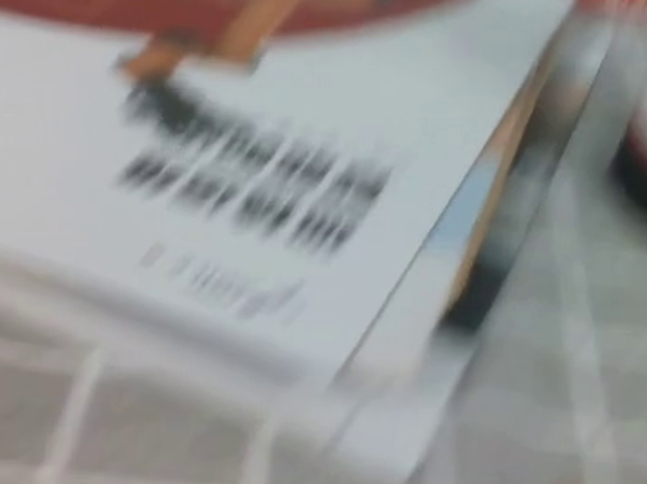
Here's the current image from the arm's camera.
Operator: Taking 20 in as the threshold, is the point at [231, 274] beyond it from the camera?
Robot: No
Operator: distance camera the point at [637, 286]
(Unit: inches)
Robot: It's 14.7 in away.
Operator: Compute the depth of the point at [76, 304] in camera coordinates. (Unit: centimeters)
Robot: 32.1 cm, roughly.
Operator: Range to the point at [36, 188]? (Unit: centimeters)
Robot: I'd estimate 35.0 cm.
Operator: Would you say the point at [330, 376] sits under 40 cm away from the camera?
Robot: Yes
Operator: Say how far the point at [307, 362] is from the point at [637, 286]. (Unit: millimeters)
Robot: They're about 136 mm apart.
